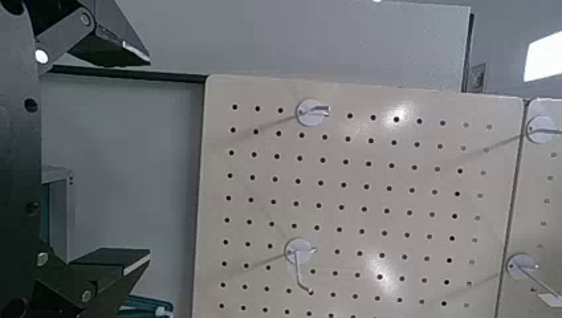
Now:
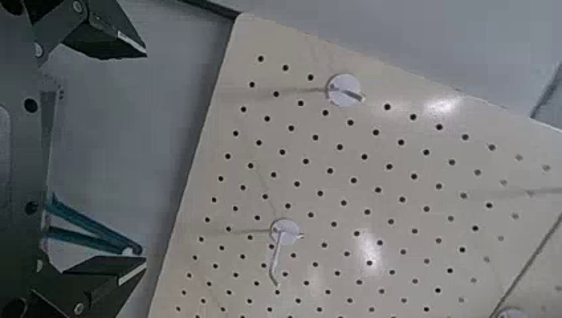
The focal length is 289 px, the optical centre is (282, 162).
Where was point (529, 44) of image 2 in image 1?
[437, 40]
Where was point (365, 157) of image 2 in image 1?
[346, 161]
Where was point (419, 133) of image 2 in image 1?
[382, 128]
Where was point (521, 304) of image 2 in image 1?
[521, 248]
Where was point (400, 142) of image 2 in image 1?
[370, 140]
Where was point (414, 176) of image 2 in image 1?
[391, 165]
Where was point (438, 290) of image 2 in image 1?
[449, 260]
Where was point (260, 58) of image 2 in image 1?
[234, 107]
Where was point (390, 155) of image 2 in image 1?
[366, 154]
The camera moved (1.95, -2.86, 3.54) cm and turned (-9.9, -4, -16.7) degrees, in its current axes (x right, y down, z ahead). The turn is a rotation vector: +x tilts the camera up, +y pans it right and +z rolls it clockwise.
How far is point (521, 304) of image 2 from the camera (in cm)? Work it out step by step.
Match in image 1: (521, 248)
Lens distortion: small
Corrected for the turn = (521, 248) rotated by (9.9, 4, 16.7) degrees = (513, 267)
Parallax in y = 267 - 304 = -37 px
Pixels from centre = 267 - 162 = 105 px
Depth = (focal length * move down - pixels from centre * move ahead) / parallax = (289 * (-2.86) - 105 * 3.54) / (-37) = (-826.54 - 371.7) / (-37) = -1198.24 / (-37) = 32.4 cm
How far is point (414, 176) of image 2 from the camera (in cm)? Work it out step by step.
Match in image 1: (391, 165)
Lens distortion: small
Corrected for the turn = (391, 165) rotated by (9.9, 4, 16.7) degrees = (417, 150)
Parallax in y = 150 - 176 = -26 px
Pixels from centre = 150 - 162 = -12 px
Depth = (focal length * move down - pixels from centre * move ahead) / parallax = (289 * (-2.86) - (-12) * 3.54) / (-26) = (-826.54 - (-42.48)) / (-26) = -784.06 / (-26) = 30.2 cm
